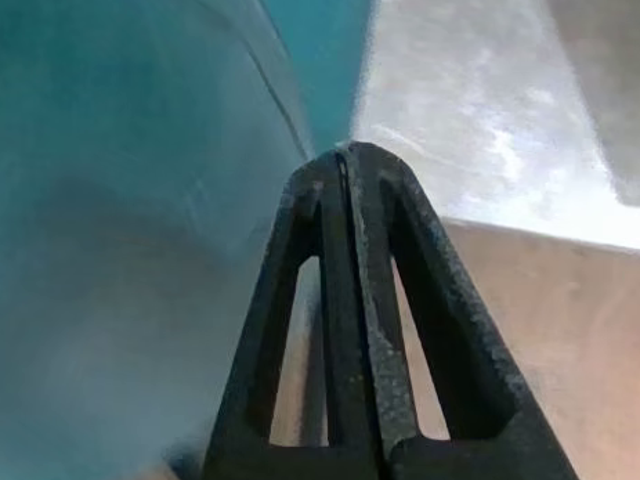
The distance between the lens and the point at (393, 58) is one hundred three centimetres.
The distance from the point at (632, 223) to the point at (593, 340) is fourteen centimetres.
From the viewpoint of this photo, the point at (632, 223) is ninety-one centimetres away.
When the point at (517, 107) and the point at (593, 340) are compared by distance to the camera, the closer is the point at (593, 340).
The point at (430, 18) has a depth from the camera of one hundred six centimetres.
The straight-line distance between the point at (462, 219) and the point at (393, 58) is twenty-two centimetres.
